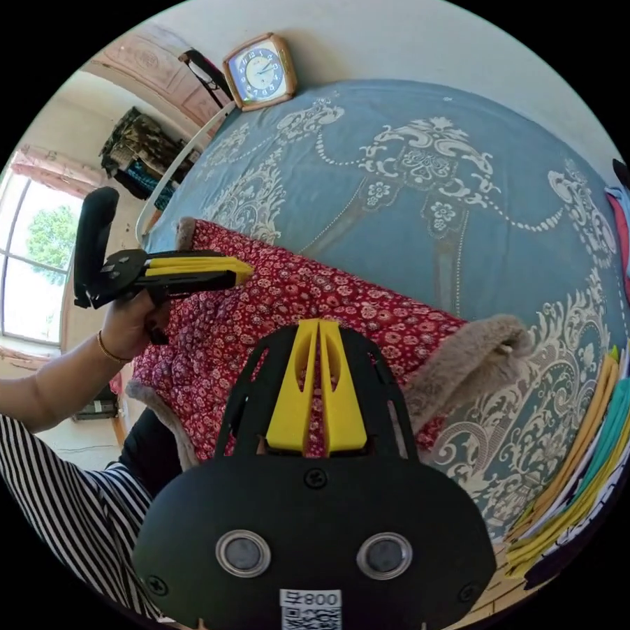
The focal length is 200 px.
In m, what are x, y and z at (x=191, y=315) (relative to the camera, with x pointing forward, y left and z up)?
(0.246, 0.174, 0.002)

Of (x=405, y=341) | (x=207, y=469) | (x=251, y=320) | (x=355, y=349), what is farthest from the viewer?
(x=251, y=320)

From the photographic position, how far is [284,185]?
1.093 ft

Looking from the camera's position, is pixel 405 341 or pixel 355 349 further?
pixel 405 341

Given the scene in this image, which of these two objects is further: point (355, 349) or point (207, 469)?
point (355, 349)

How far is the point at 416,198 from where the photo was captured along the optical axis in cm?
22.6

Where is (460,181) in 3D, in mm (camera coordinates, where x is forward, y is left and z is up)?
(201, -210, 198)

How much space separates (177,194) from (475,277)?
93.2cm

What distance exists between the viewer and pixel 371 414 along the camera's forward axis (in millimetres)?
65

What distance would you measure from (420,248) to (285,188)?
0.882 feet

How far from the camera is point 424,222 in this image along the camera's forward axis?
21.7cm

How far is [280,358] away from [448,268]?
216 millimetres

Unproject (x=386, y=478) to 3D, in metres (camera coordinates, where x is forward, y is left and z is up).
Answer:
(0.041, -0.020, -0.045)

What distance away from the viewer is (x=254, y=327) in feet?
0.649

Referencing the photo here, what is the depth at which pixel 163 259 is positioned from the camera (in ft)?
0.532

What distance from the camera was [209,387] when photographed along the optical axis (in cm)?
20.0

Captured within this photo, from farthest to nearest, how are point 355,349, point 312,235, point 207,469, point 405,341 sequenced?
1. point 312,235
2. point 405,341
3. point 355,349
4. point 207,469

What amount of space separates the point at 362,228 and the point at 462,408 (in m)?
0.253

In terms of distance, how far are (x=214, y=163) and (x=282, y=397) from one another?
30.02 inches

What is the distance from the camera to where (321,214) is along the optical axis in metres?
0.285

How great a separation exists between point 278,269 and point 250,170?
0.375 m

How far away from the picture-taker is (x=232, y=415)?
6.4 cm

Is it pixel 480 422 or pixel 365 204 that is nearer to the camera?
pixel 480 422
